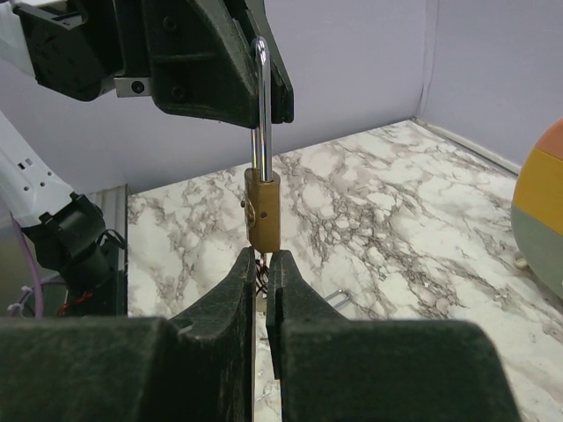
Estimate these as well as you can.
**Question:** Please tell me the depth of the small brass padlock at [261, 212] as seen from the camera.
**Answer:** 5.1 in

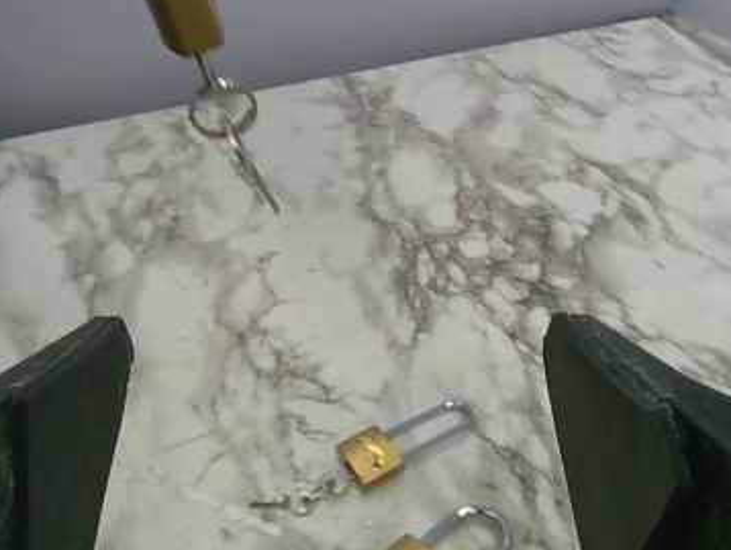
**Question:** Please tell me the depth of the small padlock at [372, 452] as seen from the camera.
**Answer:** 17.3 in

